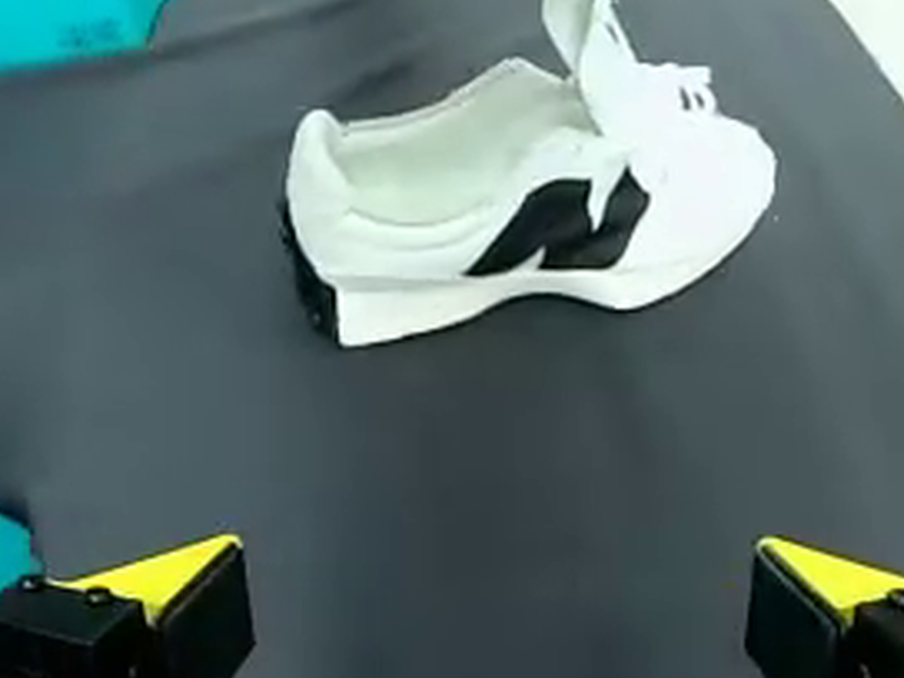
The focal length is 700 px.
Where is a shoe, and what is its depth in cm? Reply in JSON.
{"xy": [599, 187], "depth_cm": 34.6}
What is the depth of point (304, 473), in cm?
32.4
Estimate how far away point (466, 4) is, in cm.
55.6
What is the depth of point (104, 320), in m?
0.36
